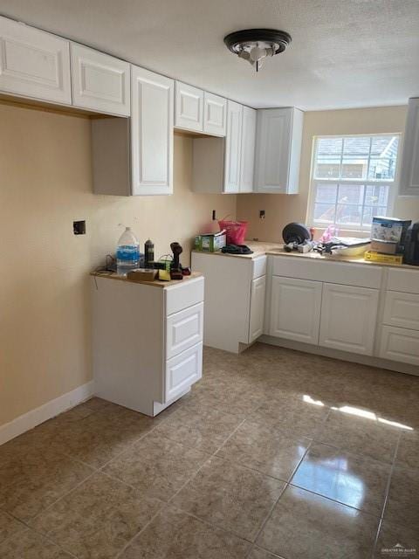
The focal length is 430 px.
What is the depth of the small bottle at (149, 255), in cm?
306.6
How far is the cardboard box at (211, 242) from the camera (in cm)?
401.6
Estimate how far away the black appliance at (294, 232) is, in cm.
421.9
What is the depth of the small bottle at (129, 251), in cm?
299.2
